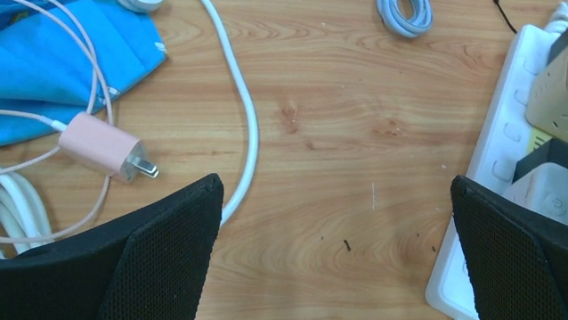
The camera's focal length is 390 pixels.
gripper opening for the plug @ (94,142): 3 cm.
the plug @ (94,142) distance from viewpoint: 25 cm.
